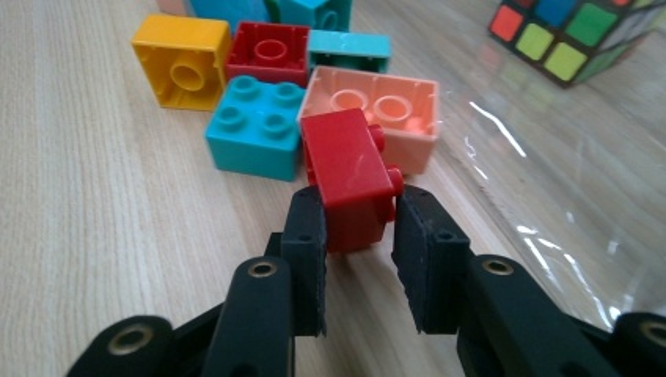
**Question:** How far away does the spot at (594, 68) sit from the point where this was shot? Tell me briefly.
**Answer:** Depth: 16.9 centimetres.

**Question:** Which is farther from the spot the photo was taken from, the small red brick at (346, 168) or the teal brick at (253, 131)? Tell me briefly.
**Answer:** That's the teal brick.

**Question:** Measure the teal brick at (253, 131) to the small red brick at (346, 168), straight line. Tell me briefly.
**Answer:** approx 4.8 centimetres

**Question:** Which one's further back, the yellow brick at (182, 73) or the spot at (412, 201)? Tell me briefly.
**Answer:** Probably the yellow brick at (182, 73).

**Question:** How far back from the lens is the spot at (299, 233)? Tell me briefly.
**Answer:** Maybe 7.1 centimetres.

